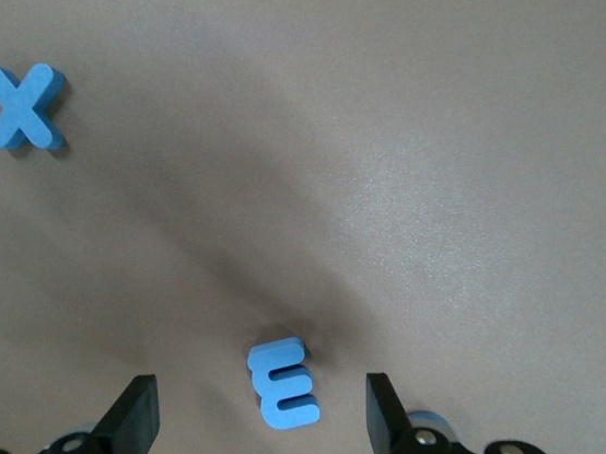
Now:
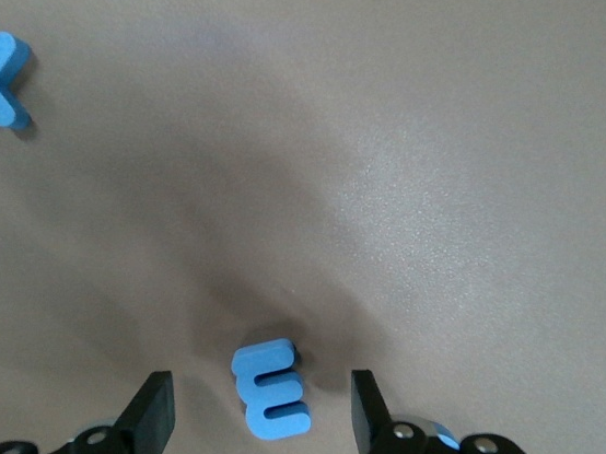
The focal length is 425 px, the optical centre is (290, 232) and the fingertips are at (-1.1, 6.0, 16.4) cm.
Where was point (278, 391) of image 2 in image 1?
[290, 384]
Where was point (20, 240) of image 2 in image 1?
[52, 247]
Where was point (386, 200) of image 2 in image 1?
[387, 211]
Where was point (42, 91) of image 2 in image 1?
[75, 115]
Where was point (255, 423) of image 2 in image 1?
[269, 414]
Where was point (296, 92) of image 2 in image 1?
[298, 104]
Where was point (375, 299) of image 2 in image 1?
[377, 300]
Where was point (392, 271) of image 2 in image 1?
[392, 275]
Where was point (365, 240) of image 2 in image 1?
[368, 247]
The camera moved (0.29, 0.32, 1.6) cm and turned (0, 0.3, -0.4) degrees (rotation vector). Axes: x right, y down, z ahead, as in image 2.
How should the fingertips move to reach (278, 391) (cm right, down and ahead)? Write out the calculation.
Same point in image 1: (290, 384)
Lens distortion: small
Without the rotation = (290, 384) rotated by (0, -0.3, 0.4) degrees = (287, 384)
Disparity in x = 287 - 278 = 9 px, too small to triangulate
Depth by eye ~ 15.5 cm
Right of the camera = (x - centre x) * depth / focal length = (278 - 290) * 15.5 / 425 = -0.4 cm
Down from the camera = (y - centre y) * depth / focal length = (391 - 232) * 15.5 / 425 = 5.8 cm
Offset = (right, down, depth) - fingertips = (-0.4, 5.8, 15.5) - (-1.1, 6.0, 16.4) = (0.7, -0.2, -0.9) cm
Between the fingers? yes
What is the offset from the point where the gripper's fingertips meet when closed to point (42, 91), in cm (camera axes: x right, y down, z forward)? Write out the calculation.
Same point in image 1: (75, 115)
Lens distortion: small
Without the rotation = (75, 115) rotated by (0, -0.3, 0.4) degrees = (73, 113)
Disparity in x = 73 - 42 = 31 px
Pixels from centre = 73 - 290 = -217 px
Depth = (focal length * move right - pixels from centre * move ahead) / disparity = (425 * 0.29 - (-217) * 1.6) / 31 = (123.25 - (-347.2)) / 31 = 470.45 / 31 = 15.2 cm
Right of the camera = (x - centre x) * depth / focal length = (42 - 290) * 15.2 / 425 = -8.9 cm
Down from the camera = (y - centre y) * depth / focal length = (91 - 232) * 15.2 / 425 = -5.0 cm
Offset = (right, down, depth) - fingertips = (-8.9, -5.0, 15.2) - (-1.1, 6.0, 16.4) = (-7.8, -11.0, -1.2) cm
Between the fingers? no
